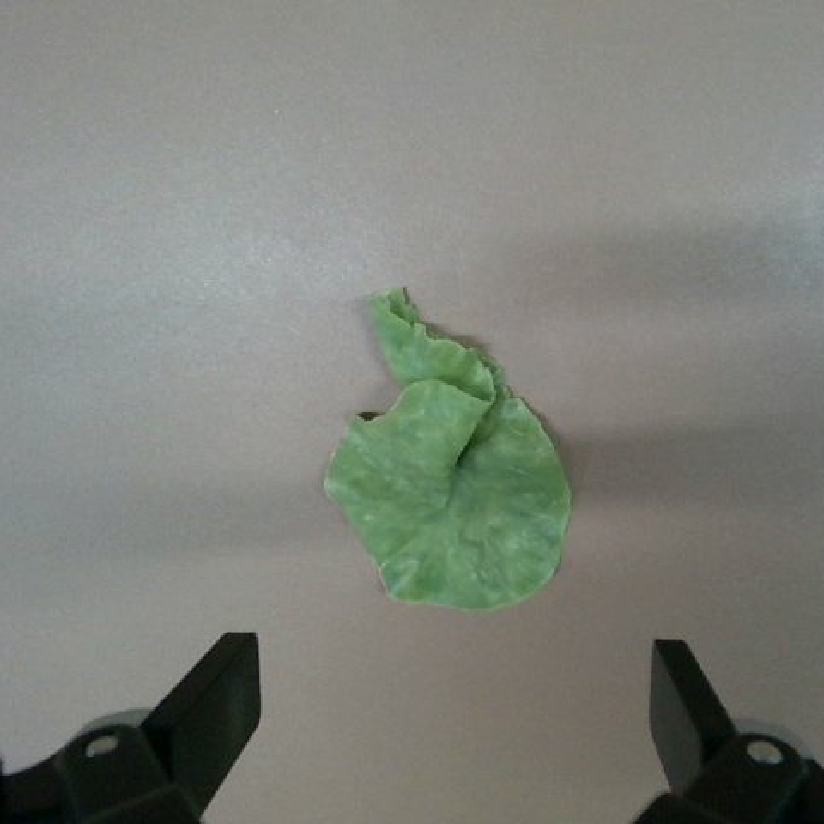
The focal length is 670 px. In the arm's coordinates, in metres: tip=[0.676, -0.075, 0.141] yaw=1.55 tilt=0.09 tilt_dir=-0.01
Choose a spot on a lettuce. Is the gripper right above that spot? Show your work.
Lettuce: at (452, 484)
Where the gripper would land: (475, 497)
Error right in the image ≈ -0.010 m
Error up in the image ≈ 0.007 m
Image right, in the arm's axes = (cos(yaw), sin(yaw)) = (cos(1.55), sin(1.55)) = (0.021, 1.000)
Image up, in the arm's axes = (-sin(yaw), cos(yaw)) = (-1.000, 0.021)
Move = error right * image right + error up * image up = -0.010 * (0.021, 1.000) + 0.007 * (-1.000, 0.021) = (-0.007, -0.010) m
Target = tip + move = (0.676, -0.075) + (-0.007, -0.010) = (0.669, -0.085) m
Distance to move = sqrt((-0.007)^2 + (-0.010)^2) = 0.012 m
Lined up (within 0.02 m)? 0.012 < 0.02, so yes
